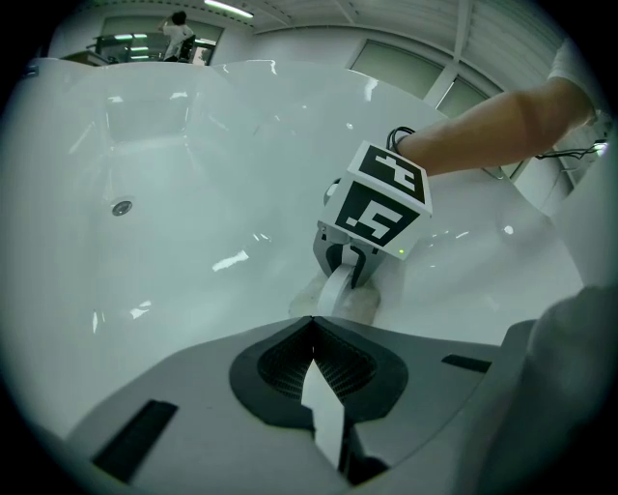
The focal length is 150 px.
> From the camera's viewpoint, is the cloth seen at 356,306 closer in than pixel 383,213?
No.
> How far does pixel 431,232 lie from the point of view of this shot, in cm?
I'd say 19.9 cm.
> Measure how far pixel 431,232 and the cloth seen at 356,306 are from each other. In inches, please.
Roughly 6.9 in in a straight line.
